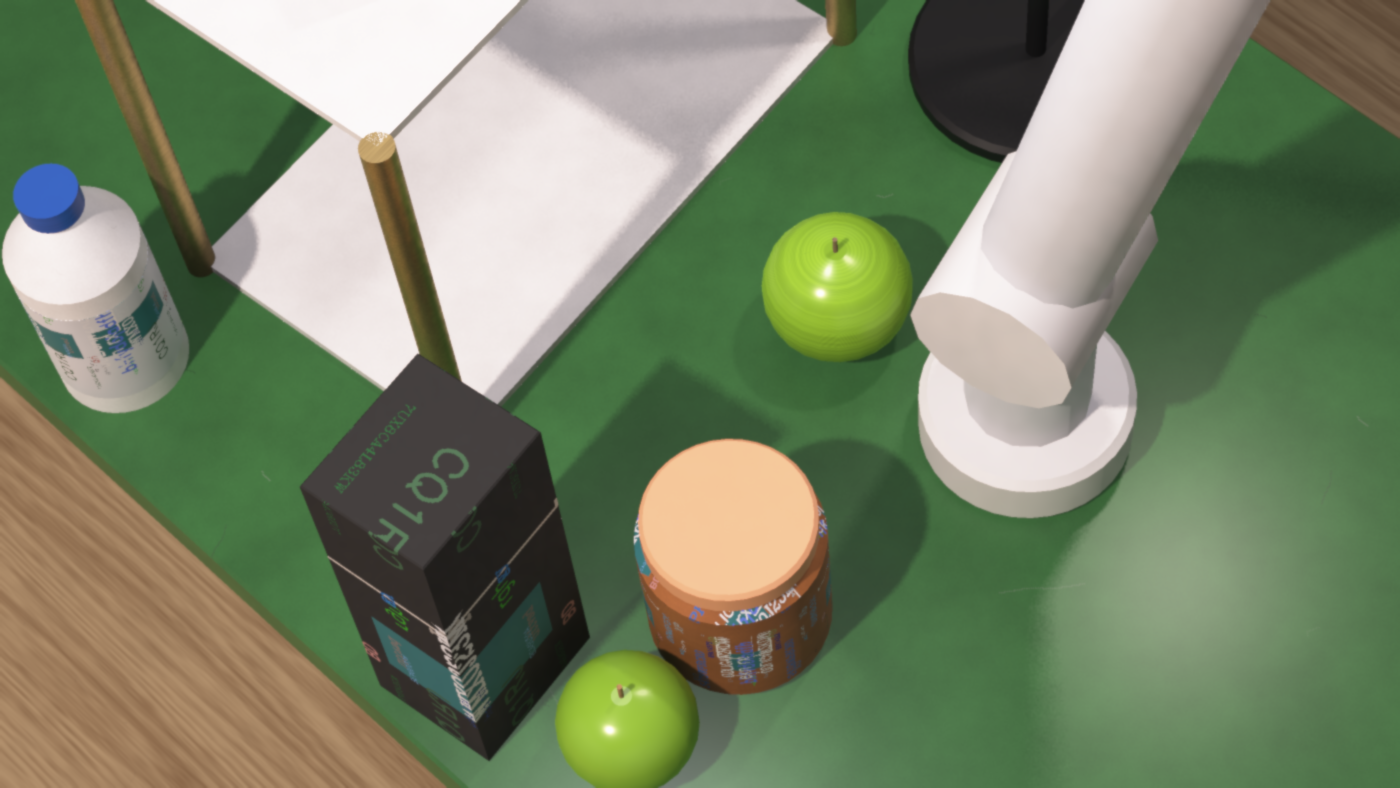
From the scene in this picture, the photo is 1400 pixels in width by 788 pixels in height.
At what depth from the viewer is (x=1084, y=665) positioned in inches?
53.77

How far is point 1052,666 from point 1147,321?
192mm

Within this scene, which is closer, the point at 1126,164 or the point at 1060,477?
the point at 1126,164

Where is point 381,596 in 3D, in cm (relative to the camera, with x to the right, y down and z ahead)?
(-13.6, 8.6, 125.6)

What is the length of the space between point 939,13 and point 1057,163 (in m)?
0.383

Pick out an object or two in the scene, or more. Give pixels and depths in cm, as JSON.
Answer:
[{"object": "bottle", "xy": [93, 292], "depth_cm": 137.4}, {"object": "box", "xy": [451, 554], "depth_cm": 119.8}]

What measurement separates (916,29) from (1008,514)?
11.08 inches

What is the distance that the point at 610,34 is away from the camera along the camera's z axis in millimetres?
1552

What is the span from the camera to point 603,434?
1.442 metres

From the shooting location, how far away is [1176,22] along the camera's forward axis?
1047mm

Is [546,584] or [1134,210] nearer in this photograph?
[1134,210]

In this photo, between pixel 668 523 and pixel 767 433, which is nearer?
pixel 668 523

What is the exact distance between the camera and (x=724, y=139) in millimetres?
1515

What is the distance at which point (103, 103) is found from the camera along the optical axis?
5.116ft

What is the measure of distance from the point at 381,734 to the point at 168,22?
76.8 cm

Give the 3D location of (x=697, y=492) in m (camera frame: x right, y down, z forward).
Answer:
(-0.001, 0.044, 1.307)

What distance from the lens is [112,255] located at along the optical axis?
1374 millimetres

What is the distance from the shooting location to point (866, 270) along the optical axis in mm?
1402
